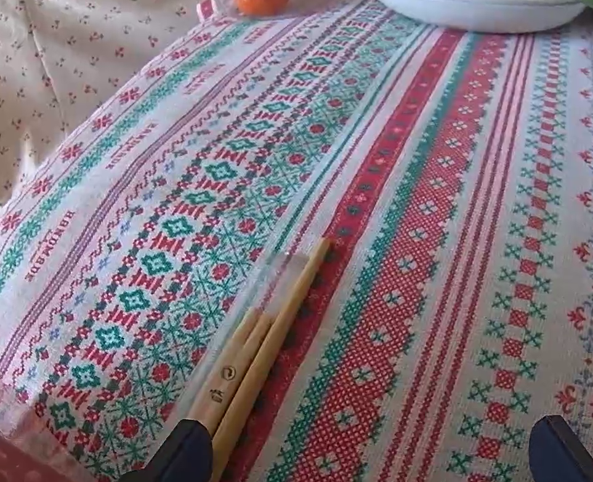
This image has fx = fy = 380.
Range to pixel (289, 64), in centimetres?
27.4 centimetres.
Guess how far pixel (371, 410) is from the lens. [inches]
4.9 inches.
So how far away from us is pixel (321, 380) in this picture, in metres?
0.134 metres.
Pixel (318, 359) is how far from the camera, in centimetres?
13.9 centimetres.
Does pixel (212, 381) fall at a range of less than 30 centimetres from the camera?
Yep.
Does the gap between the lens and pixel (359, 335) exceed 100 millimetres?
Yep.
